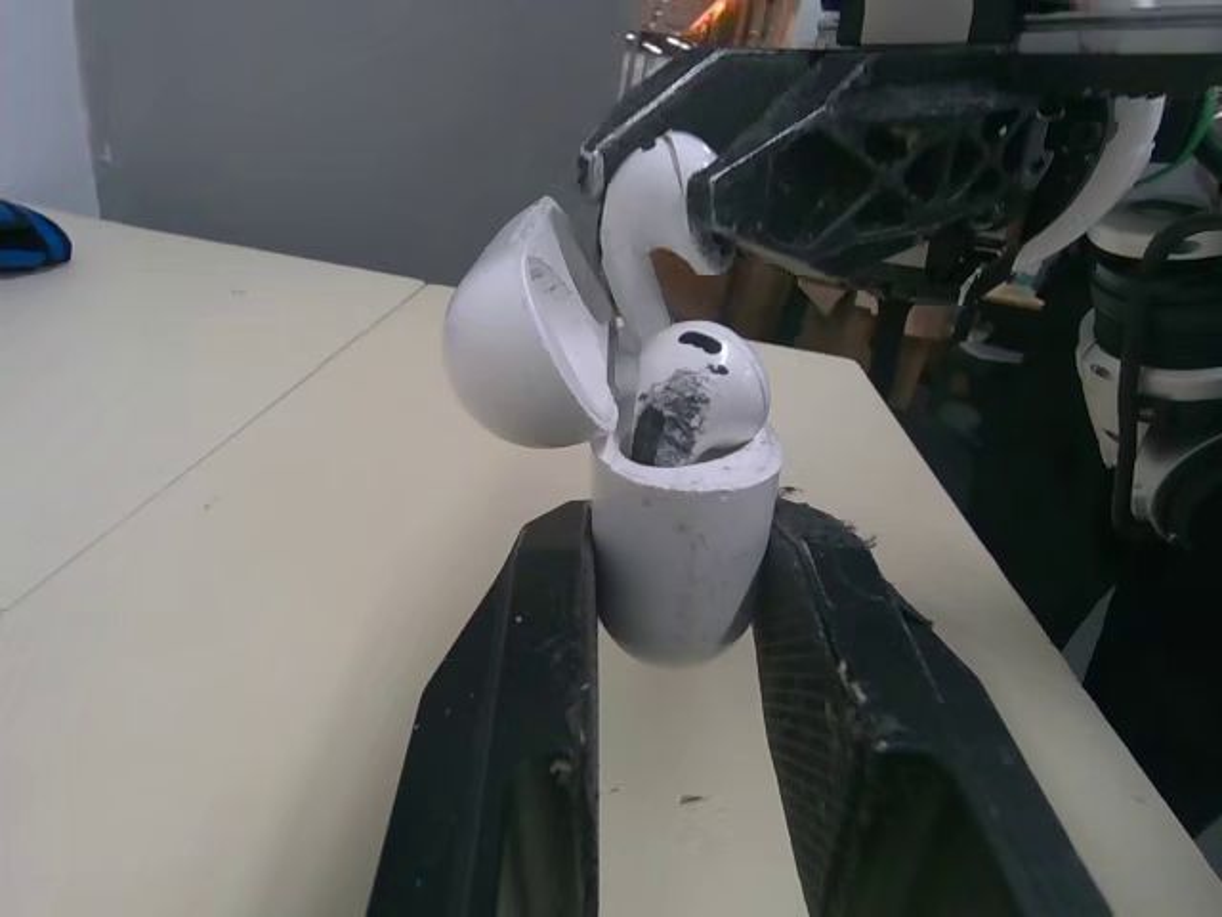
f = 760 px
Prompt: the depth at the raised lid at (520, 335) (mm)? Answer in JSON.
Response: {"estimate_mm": 75}

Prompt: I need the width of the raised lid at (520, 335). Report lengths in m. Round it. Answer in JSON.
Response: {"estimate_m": 0.02}

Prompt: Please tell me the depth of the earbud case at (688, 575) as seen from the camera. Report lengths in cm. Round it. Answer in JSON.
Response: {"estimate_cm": 8}

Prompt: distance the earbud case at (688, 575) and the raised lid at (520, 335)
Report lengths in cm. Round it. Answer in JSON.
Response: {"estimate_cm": 3}

